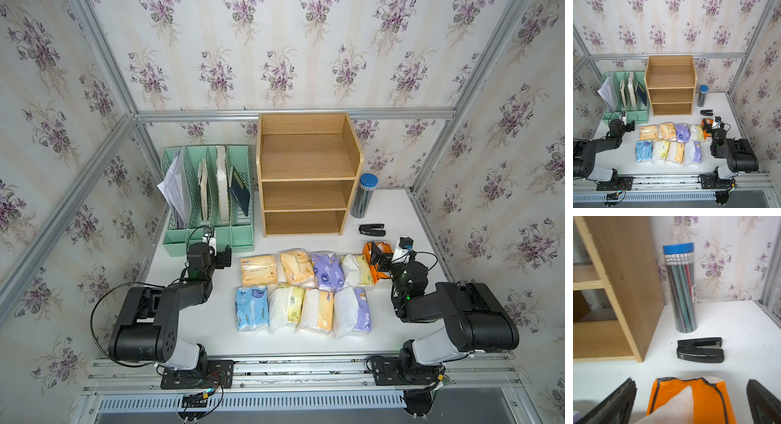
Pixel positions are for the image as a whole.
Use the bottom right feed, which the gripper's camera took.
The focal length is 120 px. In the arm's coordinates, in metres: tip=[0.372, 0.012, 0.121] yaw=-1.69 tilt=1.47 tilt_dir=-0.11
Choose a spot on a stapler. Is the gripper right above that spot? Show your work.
Stapler: pixel (699, 350)
Where the gripper would land: (691, 409)
Gap right in the image ≈ 0.017 m
Gap up in the image ≈ 0.126 m
Image right, in the arm's axes = (cos(yaw), sin(yaw)) = (cos(-1.69), sin(-1.69)) = (-0.119, -0.993)
Image up, in the arm's axes = (-sin(yaw), cos(yaw)) = (0.993, -0.119)
Move = gap right * image right + gap up * image up = 0.017 * (-0.119, -0.993) + 0.126 * (0.993, -0.119) = (0.123, -0.032) m
Goal = tip + move = (0.372, 0.012) + (0.123, -0.032) = (0.495, -0.020) m
Length of the move = sqrt(0.123^2 + (-0.032)^2) = 0.127 m
Lined up (within 0.02 m)? 0.127 >= 0.02, so no
